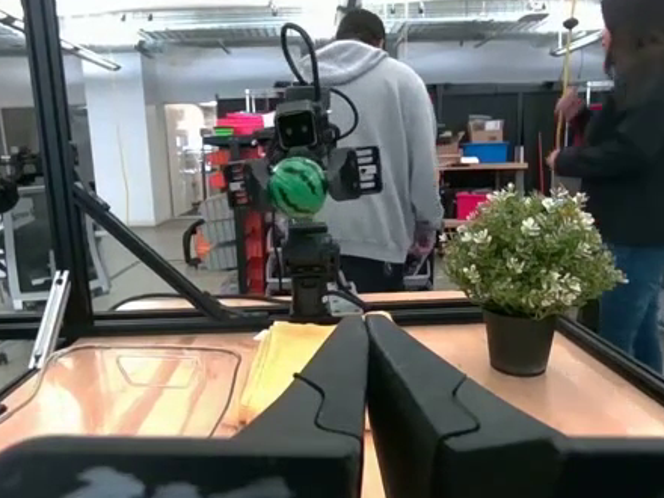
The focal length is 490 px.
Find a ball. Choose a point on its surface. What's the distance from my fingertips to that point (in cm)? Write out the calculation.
Where the fingertips would meet: at (362, 334), depth ≈ 10.9 cm
Ball: at (298, 181), depth ≈ 47.6 cm
Ahead = object depth − fingertip depth = 47.6 − 10.9 = 36.7 cm
Right of the fingertips ≈ -2.7 cm
Down from the fingertips ≈ -8.6 cm
Straight-line distance = √(ahead² + right² + down²) = √(36.7² + (-2.7)² + (-8.6)²) = 37.8 cm
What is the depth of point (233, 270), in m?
2.760
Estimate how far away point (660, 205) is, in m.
1.276
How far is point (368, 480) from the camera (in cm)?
39.9
